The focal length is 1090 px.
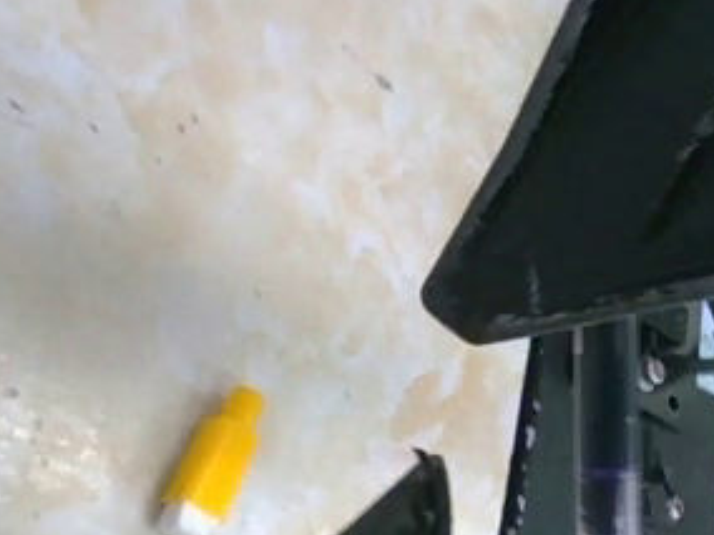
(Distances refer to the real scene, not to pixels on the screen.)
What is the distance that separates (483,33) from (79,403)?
20.9cm

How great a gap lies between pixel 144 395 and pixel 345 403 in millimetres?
62

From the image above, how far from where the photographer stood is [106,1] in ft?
1.013

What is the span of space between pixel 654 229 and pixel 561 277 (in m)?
0.016

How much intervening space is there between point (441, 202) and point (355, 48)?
5.6cm

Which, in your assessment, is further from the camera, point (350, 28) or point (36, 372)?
point (350, 28)

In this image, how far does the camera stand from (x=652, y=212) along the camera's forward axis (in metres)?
0.146

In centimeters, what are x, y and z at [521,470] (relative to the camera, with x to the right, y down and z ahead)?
(5.5, 6.9, 36.3)

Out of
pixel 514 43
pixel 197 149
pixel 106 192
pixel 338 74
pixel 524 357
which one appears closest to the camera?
pixel 106 192

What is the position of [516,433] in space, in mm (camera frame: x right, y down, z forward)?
(54, 57, 367)

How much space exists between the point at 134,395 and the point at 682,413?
228 mm

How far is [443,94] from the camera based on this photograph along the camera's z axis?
385 mm

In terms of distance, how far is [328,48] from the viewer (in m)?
0.355

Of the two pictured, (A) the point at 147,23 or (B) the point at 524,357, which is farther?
(B) the point at 524,357

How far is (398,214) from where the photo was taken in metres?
0.357

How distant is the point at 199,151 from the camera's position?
31.4 cm

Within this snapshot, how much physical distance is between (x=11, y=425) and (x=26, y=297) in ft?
0.098

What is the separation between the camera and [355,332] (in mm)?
334

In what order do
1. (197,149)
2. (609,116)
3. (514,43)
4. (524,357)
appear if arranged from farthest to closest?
(514,43) > (524,357) > (197,149) > (609,116)

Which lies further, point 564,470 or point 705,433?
point 705,433

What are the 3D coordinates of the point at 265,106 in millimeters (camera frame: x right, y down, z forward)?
(-24, -46, 333)

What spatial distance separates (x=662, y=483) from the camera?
0.400 m

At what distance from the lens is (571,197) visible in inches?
6.04
